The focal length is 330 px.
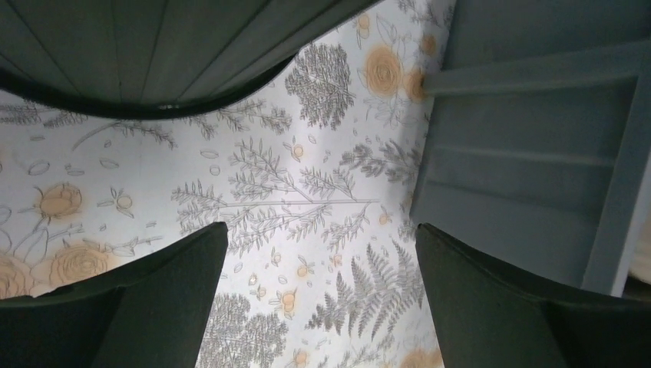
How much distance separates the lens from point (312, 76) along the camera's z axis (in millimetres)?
242

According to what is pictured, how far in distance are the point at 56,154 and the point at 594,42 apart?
311 mm

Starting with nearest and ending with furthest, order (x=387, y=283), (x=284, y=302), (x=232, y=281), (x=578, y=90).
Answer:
(x=578, y=90), (x=232, y=281), (x=284, y=302), (x=387, y=283)

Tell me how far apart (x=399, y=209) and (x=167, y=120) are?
0.689ft

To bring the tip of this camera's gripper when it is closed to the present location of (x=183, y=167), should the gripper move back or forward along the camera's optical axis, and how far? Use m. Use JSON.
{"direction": "forward", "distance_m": 0.057}

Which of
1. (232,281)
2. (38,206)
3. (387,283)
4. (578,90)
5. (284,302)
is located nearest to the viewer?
(38,206)

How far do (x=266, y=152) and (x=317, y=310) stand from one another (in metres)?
0.14

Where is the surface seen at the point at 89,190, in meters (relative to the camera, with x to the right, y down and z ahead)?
(-0.133, 0.002, 0.182)

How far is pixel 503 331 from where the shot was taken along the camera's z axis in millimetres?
78

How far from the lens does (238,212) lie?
0.23 meters

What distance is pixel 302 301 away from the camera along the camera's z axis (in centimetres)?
27.3

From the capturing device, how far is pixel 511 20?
246 millimetres

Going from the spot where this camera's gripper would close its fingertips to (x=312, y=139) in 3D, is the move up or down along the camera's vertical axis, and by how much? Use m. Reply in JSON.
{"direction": "up", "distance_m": 0.056}

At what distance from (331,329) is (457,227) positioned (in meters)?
0.14

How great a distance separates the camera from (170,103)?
18.5 cm

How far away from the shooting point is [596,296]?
0.07 meters

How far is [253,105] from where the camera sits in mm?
223

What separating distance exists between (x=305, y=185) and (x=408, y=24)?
16.5 centimetres

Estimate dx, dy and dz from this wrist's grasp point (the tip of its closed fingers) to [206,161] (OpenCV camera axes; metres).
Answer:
(-0.076, -0.036, 0.064)

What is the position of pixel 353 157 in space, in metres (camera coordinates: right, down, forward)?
(0.022, -0.025, 0.274)

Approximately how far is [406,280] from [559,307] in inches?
11.35

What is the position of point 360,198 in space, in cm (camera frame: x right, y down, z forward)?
(2.9, 0.9, 28.6)

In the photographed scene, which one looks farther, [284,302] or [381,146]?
[381,146]

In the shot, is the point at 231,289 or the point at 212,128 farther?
the point at 231,289

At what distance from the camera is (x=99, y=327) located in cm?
6.7

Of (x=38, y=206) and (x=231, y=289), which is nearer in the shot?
(x=38, y=206)

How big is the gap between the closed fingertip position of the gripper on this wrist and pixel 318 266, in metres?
0.13
